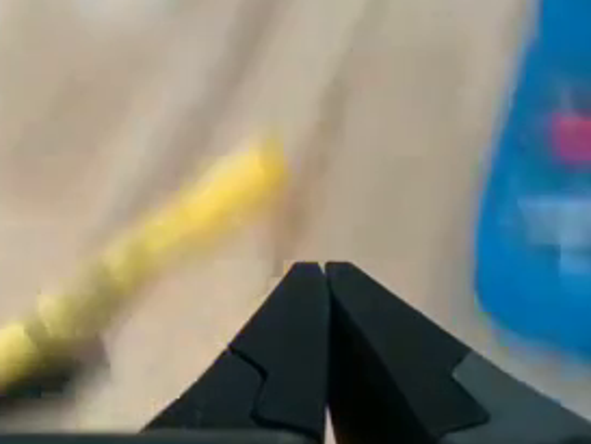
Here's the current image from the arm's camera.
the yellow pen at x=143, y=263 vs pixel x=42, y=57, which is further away pixel x=42, y=57
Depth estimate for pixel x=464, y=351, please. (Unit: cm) 7.6 cm
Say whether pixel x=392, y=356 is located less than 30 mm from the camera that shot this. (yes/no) no
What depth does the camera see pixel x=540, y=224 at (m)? 0.256 m
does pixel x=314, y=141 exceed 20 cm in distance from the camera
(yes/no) yes
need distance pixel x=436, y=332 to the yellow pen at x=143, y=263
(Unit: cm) 18.1 cm
